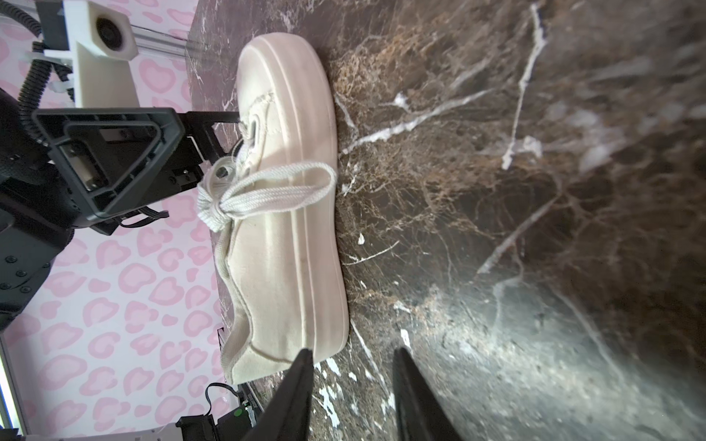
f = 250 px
The side offset from the fingertips to the bow at (x=263, y=190) works out to 2.2 inches left.
The approach depth from the fingertips to the bow at (x=263, y=190) is about 3.7 inches.
For the fingers to point right at the bow at (x=263, y=190), the wrist-cam view says move up.
